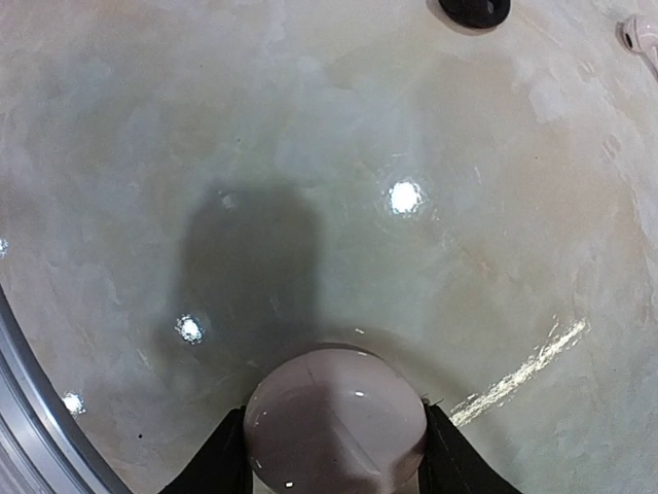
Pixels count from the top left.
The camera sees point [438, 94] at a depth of 9.1 centimeters.
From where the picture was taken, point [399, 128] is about 9.2 centimeters away.
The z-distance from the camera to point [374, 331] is 9.4 centimeters.
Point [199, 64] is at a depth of 9.1 centimeters.
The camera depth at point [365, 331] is 9.4 centimeters.
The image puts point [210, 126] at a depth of 9.2 centimeters.
